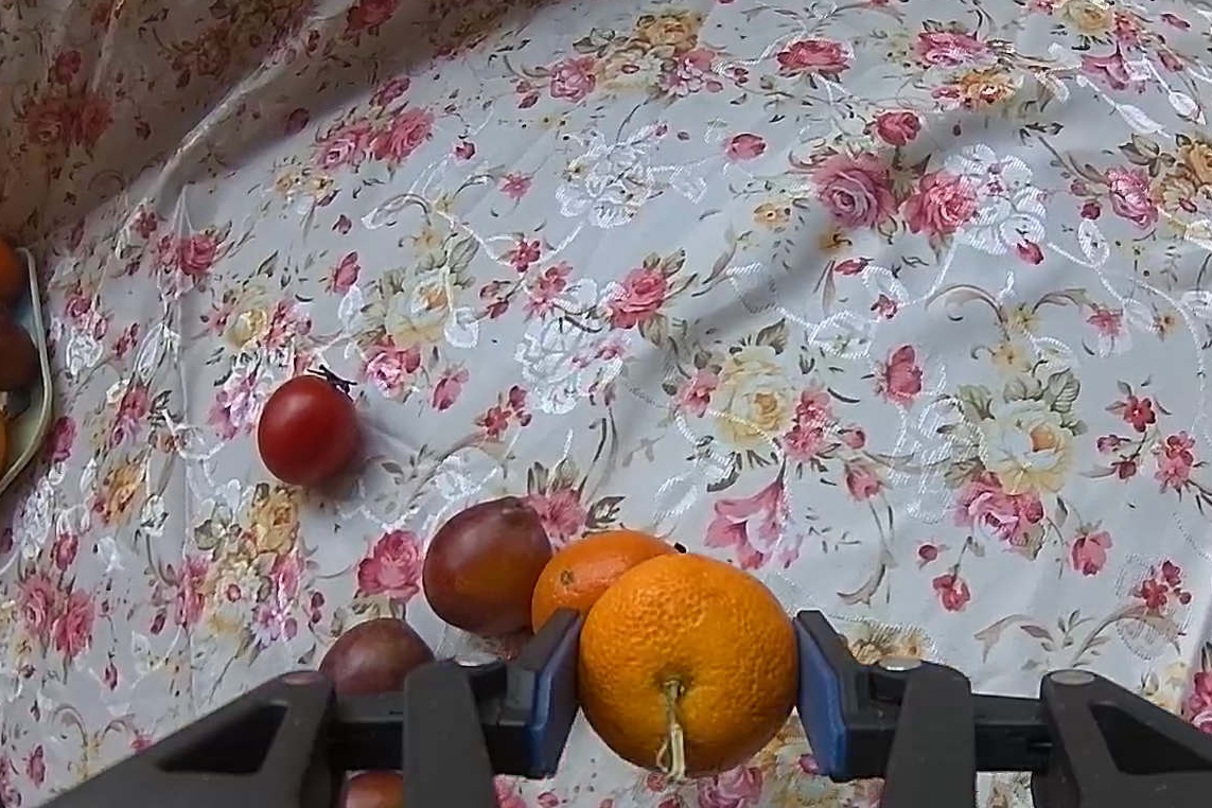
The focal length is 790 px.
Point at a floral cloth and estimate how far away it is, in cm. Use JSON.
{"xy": [801, 157], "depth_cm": 25.4}
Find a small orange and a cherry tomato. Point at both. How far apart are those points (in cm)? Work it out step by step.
Small orange: at (688, 650), depth ≈ 11.5 cm
Cherry tomato: at (305, 431), depth ≈ 22.2 cm
Gap in the image plane ≈ 12.3 cm
Depth gap = 22.2 - 11.5 = 10.7 cm
Straight-line distance = √(gap in the image plane² + depth gap²) = √(12.3² + 10.7²) = 16.3 cm
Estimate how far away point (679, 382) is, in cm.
23.6
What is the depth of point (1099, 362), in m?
0.223
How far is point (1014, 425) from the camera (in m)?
0.220
